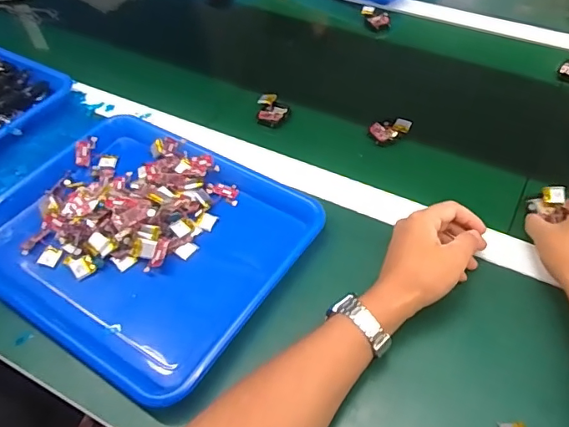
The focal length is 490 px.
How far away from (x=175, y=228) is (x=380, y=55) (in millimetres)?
474

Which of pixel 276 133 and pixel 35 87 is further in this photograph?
pixel 35 87

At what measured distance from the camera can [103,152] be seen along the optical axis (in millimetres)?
639

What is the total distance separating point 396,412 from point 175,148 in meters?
0.38

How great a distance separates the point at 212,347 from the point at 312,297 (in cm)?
11.2

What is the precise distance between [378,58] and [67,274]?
565 millimetres

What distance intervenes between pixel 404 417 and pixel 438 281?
0.12 metres

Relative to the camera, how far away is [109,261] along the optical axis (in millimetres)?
525

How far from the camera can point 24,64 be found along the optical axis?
74.5cm

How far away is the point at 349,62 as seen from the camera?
0.83 metres

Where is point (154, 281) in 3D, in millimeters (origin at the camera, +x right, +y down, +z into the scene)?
(-126, 68, 512)

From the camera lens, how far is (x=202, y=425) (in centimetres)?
35.9

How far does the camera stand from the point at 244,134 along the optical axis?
65.1cm

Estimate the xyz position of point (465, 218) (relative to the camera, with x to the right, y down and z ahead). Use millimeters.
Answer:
(175, 5, 449)

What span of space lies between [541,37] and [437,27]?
162 millimetres

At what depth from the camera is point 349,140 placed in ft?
2.00

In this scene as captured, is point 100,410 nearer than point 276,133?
Yes

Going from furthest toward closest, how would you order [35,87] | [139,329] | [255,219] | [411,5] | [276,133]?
[411,5], [35,87], [276,133], [255,219], [139,329]

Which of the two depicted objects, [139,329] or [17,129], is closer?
[139,329]

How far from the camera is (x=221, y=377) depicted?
0.44m

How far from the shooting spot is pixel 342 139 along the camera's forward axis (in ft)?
2.01

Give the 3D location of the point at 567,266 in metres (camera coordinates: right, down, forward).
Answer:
(0.251, 0.047, 0.401)

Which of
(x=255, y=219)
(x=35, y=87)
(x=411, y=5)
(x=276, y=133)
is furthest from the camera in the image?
(x=411, y=5)
